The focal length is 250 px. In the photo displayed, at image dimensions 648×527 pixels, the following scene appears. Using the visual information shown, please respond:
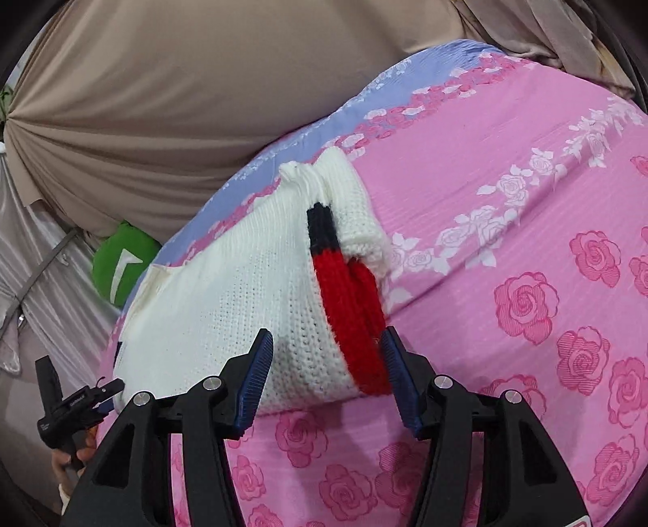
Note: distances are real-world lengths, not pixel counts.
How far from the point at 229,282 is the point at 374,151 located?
22.2cm

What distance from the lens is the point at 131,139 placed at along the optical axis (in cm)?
47.6

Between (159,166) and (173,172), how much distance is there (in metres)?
0.05

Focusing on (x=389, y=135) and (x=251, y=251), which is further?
(x=389, y=135)

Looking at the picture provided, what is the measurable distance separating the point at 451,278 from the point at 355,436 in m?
0.10

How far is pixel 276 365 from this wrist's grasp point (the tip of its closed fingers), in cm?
3.3

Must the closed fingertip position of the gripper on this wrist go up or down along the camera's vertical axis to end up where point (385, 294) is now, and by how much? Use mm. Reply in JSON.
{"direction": "up", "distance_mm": 23}

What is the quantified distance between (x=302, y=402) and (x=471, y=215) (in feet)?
0.50

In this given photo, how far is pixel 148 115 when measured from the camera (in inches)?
17.01

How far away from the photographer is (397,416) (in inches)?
3.98

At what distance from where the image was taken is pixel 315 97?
1.638 ft

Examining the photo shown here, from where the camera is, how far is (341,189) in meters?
0.18

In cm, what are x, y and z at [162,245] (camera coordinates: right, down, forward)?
(-62.2, -10.3, 80.4)

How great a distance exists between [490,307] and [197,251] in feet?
1.61

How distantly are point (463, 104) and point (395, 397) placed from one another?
33.3cm

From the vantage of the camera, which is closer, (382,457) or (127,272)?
(382,457)

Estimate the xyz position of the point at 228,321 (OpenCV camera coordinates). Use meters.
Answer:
(-0.074, 0.038, 0.179)

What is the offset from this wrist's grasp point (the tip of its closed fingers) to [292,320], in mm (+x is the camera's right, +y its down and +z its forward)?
(-19, -10, 7)

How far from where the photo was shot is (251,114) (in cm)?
50.8

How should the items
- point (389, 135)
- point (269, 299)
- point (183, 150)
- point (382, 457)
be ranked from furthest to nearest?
point (183, 150)
point (389, 135)
point (269, 299)
point (382, 457)

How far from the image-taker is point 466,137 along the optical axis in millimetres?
191

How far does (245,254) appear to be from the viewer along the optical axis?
21.4 cm

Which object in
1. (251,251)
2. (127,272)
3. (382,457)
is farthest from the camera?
(127,272)

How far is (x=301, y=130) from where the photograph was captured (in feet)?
1.81

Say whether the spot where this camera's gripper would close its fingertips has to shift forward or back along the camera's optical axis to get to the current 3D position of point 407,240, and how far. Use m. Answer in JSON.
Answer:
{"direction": "forward", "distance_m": 0.036}

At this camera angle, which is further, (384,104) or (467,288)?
(384,104)

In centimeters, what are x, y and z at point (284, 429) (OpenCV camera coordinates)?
(-2.5, 9.4, 12.8)
